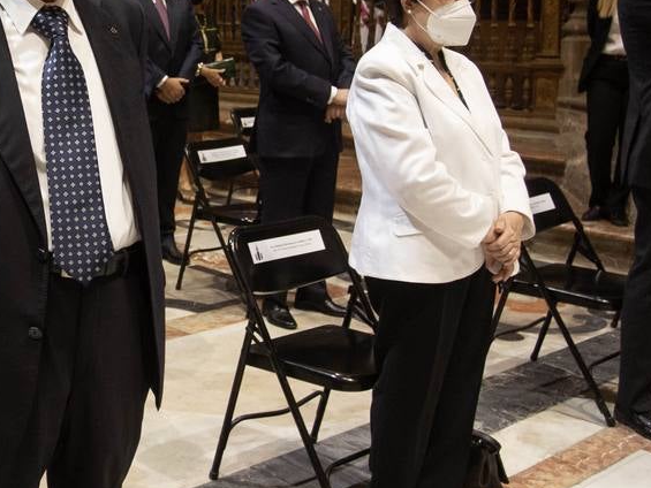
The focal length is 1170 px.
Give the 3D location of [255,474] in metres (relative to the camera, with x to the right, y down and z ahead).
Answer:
(-0.23, 0.76, 3.85)

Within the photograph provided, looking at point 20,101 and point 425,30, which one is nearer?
point 20,101

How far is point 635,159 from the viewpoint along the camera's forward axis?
430cm

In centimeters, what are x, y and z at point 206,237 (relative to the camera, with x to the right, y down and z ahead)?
(-81, -4, 796)

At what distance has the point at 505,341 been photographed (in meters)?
5.55

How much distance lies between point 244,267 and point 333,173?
2.28 meters

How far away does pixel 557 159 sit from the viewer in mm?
8060

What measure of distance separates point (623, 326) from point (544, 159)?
3844 mm

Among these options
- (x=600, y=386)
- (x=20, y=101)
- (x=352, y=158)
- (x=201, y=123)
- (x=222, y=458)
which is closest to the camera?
(x=20, y=101)

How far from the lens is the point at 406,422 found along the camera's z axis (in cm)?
324

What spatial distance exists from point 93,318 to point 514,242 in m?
1.45

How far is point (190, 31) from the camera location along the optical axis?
6.91 meters

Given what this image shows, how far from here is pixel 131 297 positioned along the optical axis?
2.18 meters

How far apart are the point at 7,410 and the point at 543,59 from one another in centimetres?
700

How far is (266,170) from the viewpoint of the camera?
5.76 m

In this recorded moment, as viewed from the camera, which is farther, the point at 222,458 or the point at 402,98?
the point at 222,458

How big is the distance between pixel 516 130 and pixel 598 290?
4314 millimetres

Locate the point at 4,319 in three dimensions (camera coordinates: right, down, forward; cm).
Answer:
(-55, 13, 198)

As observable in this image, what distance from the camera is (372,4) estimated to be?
9.25 meters

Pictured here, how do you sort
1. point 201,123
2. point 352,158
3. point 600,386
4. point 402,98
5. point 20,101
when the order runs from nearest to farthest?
point 20,101
point 402,98
point 600,386
point 201,123
point 352,158

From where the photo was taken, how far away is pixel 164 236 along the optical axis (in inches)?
276

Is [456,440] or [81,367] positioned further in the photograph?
[456,440]

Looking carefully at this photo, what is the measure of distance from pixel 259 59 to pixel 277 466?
232 cm
